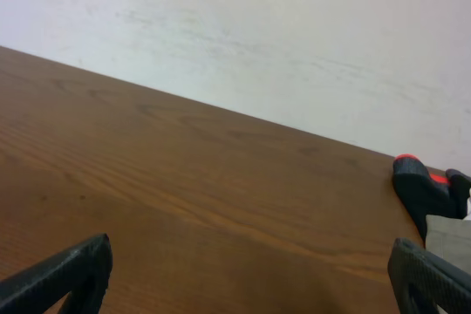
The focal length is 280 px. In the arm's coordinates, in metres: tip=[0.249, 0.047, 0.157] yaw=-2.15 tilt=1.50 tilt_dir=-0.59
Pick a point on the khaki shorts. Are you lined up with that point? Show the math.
Khaki shorts: at (455, 247)
Going straight down, the gripper lands: below the picture
Offset right in the picture ~ 0.285 m
Offset up in the picture ~ 0.190 m
Picture right, in the arm's axes = (cos(yaw), sin(yaw)) = (cos(-2.15), sin(-2.15)) = (-0.547, -0.837)
Picture up, in the arm's axes = (-sin(yaw), cos(yaw)) = (0.837, -0.547)
Move = offset right * picture right + offset up * picture up = 0.285 * (-0.547, -0.837) + 0.190 * (0.837, -0.547) = (0.003, -0.342) m
New position = tip + move = (0.249, 0.047) + (0.003, -0.342) = (0.252, -0.295) m
Distance to move = sqrt(0.003**2 + (-0.342)**2) = 0.342 m
Lined up (within 0.02 m)? 0.342 >= 0.02, so no
